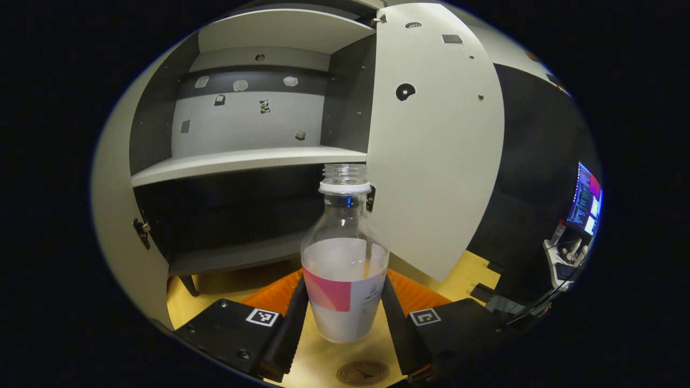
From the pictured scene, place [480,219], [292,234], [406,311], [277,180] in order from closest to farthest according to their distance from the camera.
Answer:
[406,311] < [480,219] < [292,234] < [277,180]

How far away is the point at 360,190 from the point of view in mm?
98

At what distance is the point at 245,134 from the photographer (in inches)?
16.10

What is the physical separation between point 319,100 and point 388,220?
18.64 inches

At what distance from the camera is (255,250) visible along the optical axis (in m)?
0.27

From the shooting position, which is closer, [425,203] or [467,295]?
[425,203]

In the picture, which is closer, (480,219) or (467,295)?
(480,219)

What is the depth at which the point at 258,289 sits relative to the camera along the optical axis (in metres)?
0.29

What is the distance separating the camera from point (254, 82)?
13.45 inches

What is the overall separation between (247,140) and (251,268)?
1.306 ft

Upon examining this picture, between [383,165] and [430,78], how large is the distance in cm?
19.8

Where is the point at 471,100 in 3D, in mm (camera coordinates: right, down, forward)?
(168, -145, 145)

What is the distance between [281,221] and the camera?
0.37 m

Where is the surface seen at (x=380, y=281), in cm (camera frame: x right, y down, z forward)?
(2.5, 6.6, 10.4)

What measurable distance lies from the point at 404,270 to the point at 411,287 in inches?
13.16

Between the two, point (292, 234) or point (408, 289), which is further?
point (292, 234)

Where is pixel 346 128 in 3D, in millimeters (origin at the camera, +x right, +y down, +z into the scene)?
(4, -201, 413)

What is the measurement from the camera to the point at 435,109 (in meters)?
0.20

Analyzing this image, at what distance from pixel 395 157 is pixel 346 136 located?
19.8 cm

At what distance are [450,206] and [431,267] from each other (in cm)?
11.7

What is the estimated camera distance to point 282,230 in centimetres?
33.6

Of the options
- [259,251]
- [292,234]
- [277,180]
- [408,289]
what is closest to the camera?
[408,289]

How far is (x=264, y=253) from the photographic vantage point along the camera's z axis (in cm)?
26.6
